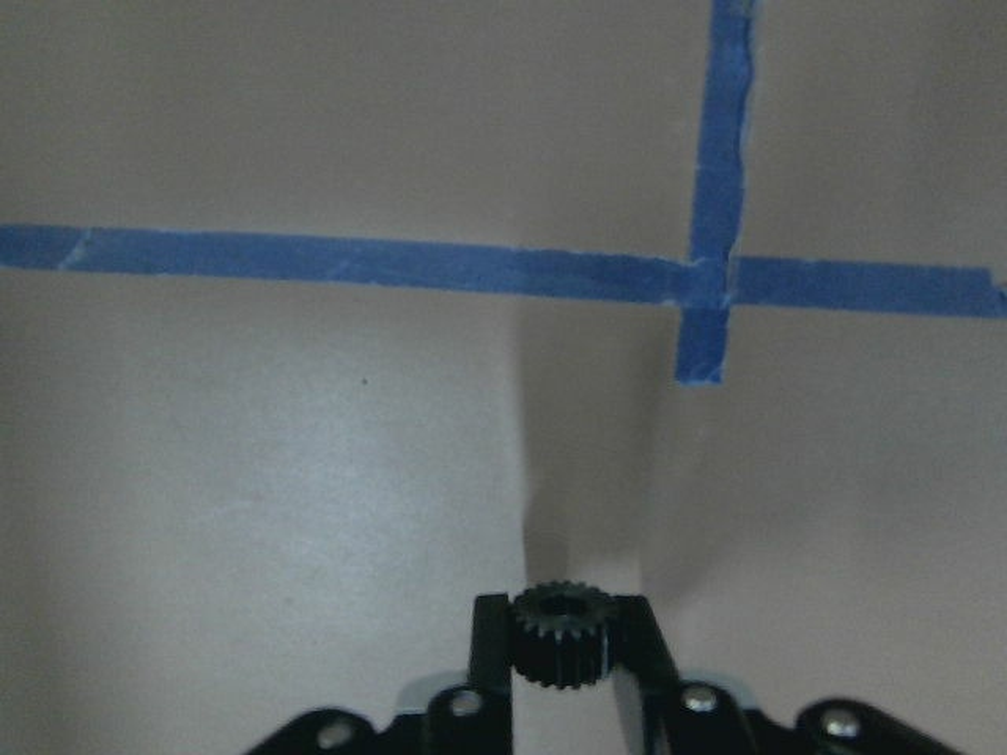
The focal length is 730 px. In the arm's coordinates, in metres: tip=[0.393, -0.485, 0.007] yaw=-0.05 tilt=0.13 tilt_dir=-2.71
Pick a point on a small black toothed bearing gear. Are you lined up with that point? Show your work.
Small black toothed bearing gear: at (564, 644)
Where the gripper would land: (560, 640)
Error right in the image ~ 0.001 m
Error up in the image ~ 0.012 m
Image right, in the arm's axes = (cos(yaw), sin(yaw)) = (cos(-0.05), sin(-0.05)) = (0.999, -0.050)
Image up, in the arm's axes = (-sin(yaw), cos(yaw)) = (0.050, 0.999)
Move = error right * image right + error up * image up = 0.001 * (0.999, -0.050) + 0.012 * (0.050, 0.999) = (0.002, 0.012) m
New position = tip + move = (0.393, -0.485) + (0.002, 0.012) = (0.395, -0.473) m
Distance to move = sqrt(0.002**2 + 0.012**2) = 0.012 m
Lined up (within 0.02 m)? 0.012 < 0.02, so yes
